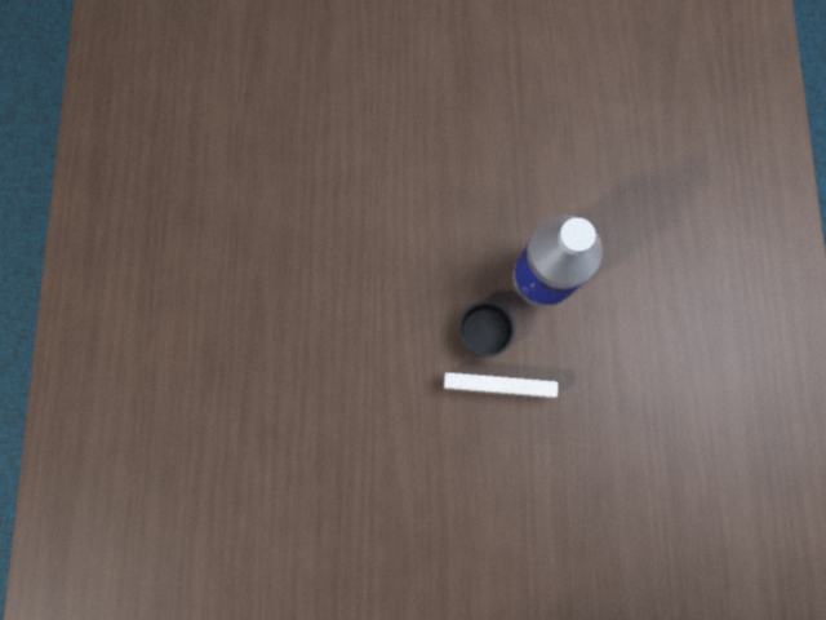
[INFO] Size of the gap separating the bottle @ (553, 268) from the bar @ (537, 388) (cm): 8.2
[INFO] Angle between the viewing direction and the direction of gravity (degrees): 11
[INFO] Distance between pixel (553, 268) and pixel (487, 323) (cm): 12.8
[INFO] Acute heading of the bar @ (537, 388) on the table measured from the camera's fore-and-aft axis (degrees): 86
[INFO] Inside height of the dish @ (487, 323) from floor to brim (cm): 2.0
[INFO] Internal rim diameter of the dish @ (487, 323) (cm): 5.3
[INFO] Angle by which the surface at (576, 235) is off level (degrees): 0
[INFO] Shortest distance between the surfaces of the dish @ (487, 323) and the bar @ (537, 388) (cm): 2.0
